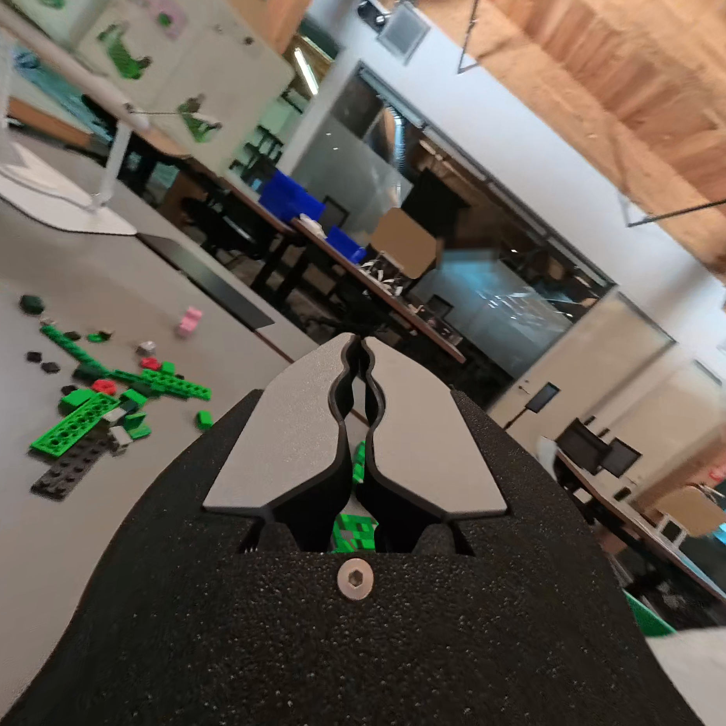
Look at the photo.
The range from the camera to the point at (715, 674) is 0.244 metres.
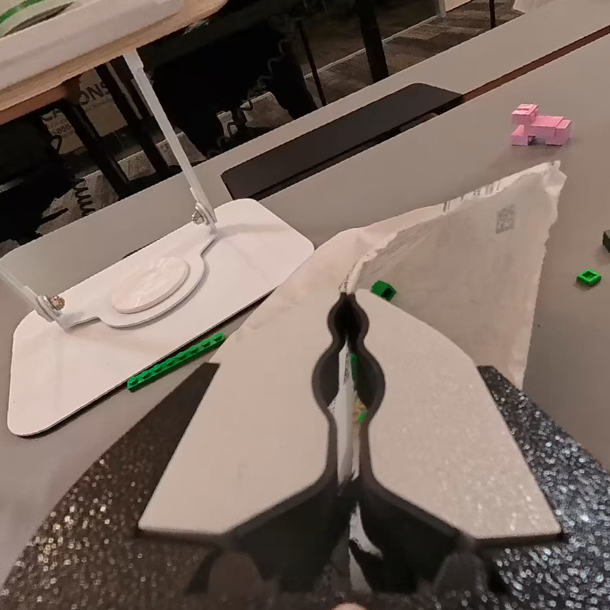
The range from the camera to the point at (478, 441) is 0.074 metres.
